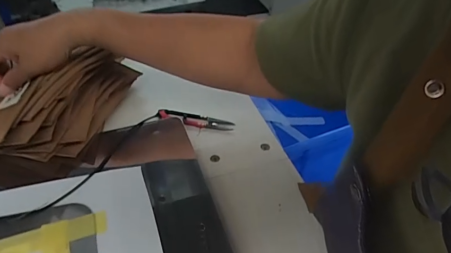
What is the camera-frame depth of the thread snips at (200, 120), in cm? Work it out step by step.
Opposite edges: (157, 113), (232, 128)
Actual size parallel to the image plane ≈ 10.7 cm
Apparent size = √((232 − 157)² + (128 − 113)²) = 76 px
Focal length ≈ 360 px
Distance = focal length × actual size / apparent size = 360 × 10.7 / 76 = 50.7 cm
